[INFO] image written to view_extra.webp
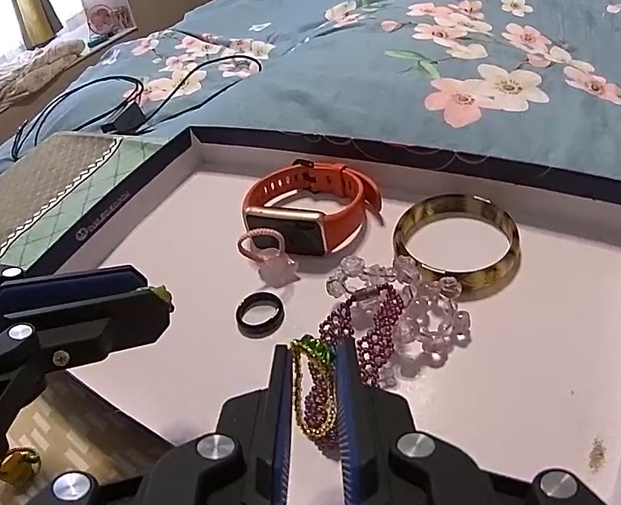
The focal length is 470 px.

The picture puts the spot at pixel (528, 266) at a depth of 200 millimetres.
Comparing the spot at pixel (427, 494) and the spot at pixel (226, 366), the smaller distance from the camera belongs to the spot at pixel (427, 494).
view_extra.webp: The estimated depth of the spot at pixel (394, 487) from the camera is 73 millimetres.
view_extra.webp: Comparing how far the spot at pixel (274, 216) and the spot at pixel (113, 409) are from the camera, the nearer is the spot at pixel (113, 409).
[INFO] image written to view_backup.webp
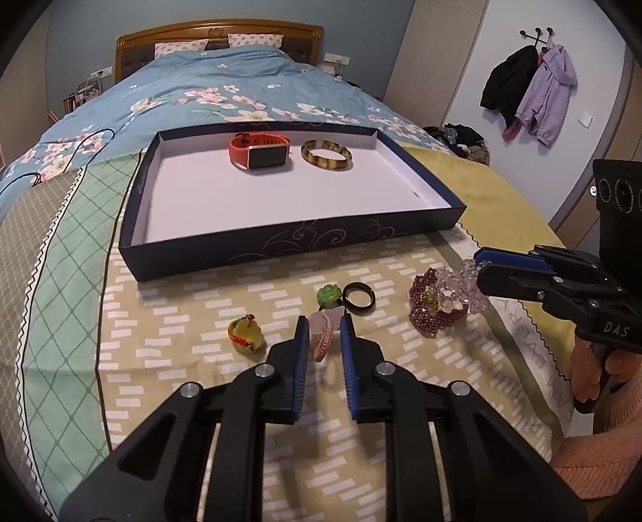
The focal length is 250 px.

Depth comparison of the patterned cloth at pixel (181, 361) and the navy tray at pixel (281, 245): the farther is the navy tray.
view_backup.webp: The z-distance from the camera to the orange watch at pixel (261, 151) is 216 millimetres.
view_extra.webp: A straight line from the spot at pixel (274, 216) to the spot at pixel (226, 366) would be 76 millimetres long.
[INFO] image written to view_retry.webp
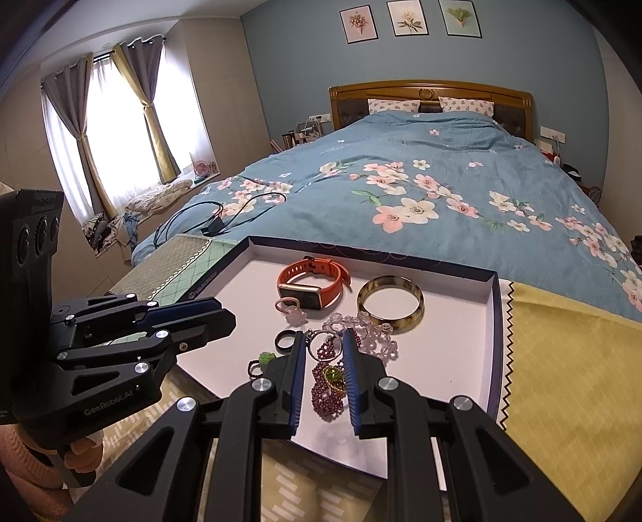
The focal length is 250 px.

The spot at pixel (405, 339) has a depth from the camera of 191 millimetres.
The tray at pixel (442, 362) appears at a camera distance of 167 millimetres.
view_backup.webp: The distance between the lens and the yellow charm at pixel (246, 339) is 115 millimetres.
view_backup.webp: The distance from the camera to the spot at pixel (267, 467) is 82 millimetres.
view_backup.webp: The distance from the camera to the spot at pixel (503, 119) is 1140 millimetres.
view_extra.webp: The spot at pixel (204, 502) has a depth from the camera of 69 millimetres.
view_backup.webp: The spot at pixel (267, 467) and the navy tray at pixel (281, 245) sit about 130 millimetres from each other.
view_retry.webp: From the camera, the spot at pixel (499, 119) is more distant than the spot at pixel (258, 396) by 1116 millimetres.
